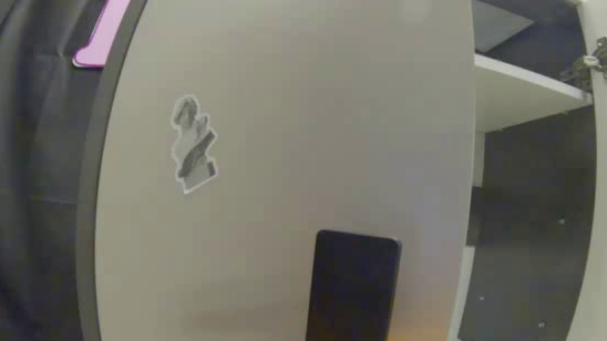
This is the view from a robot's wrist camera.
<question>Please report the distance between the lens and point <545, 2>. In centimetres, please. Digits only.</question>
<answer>35.5</answer>
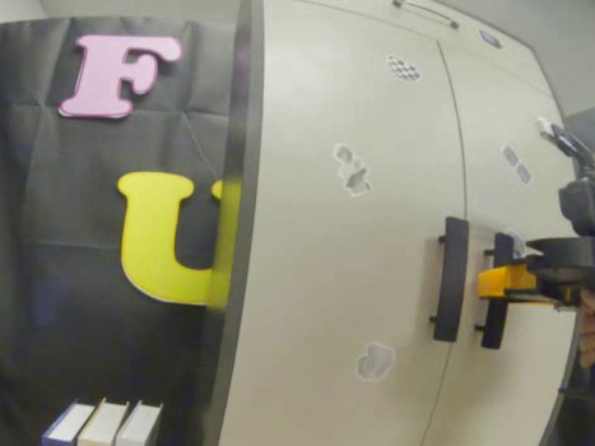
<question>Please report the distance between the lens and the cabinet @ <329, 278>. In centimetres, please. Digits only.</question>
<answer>42.9</answer>
